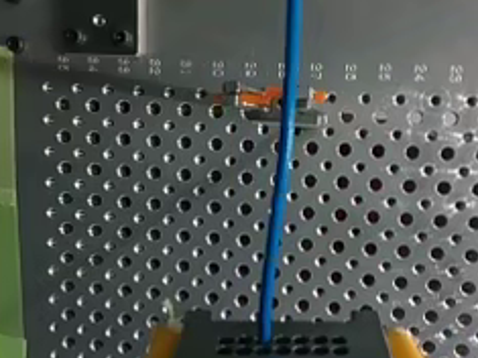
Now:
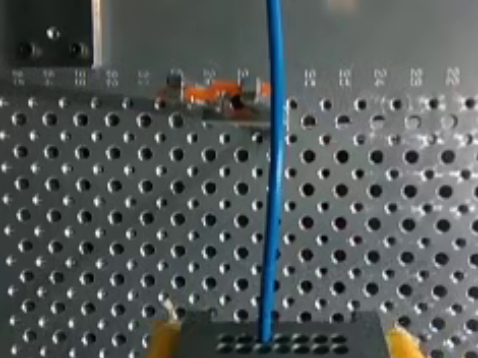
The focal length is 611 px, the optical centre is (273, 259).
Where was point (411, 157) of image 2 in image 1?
[447, 154]
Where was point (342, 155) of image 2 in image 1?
[378, 150]
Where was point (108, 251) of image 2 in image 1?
[146, 236]
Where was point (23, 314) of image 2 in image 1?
[62, 293]
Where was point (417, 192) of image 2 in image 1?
[451, 189]
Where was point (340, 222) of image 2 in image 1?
[373, 216]
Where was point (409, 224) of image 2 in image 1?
[441, 220]
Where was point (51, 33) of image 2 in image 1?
[97, 20]
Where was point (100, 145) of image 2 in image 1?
[141, 132]
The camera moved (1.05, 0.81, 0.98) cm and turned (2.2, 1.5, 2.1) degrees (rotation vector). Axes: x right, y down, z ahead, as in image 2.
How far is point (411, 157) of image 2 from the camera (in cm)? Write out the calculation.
Same point in image 1: (447, 154)
Lens distortion: small
With the camera's turn undone = (447, 154) rotated by (-2.2, -1.5, -2.1) degrees = (425, 173)
Disparity in y = 173 - 157 = 16 px
Pixels from centre = 173 - 259 = -86 px
Depth = (focal length * move down - pixels from centre * move ahead) / disparity = (611 * 0.81 - (-86) * 0.98) / 16 = (494.91 - (-84.28)) / 16 = 579.19 / 16 = 36.2 cm
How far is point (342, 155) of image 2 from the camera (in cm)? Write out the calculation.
Same point in image 1: (378, 150)
Lens distortion: small
With the camera's turn undone = (378, 150) rotated by (-2.2, -1.5, -2.1) degrees = (357, 171)
Disparity in y = 171 - 155 = 16 px
Pixels from centre = 171 - 259 = -88 px
Depth = (focal length * move down - pixels from centre * move ahead) / disparity = (611 * 0.81 - (-88) * 0.98) / 16 = (494.91 - (-86.24)) / 16 = 581.15 / 16 = 36.3 cm
